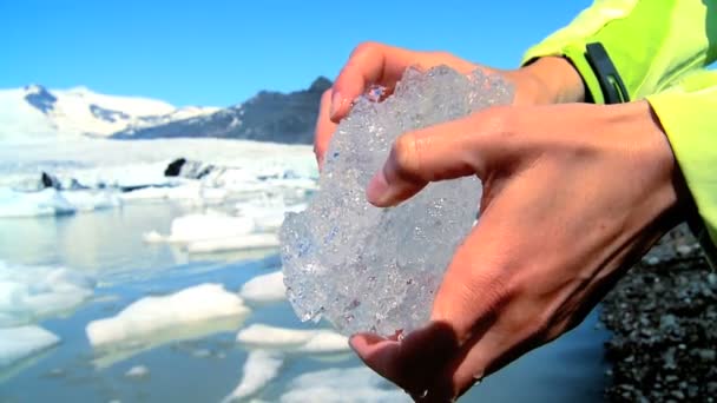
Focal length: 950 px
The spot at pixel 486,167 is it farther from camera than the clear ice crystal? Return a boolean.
false

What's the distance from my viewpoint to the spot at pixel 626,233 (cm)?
49.4 centimeters

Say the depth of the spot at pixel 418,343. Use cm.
49.3 centimeters

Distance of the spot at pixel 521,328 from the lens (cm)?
49.7 centimeters

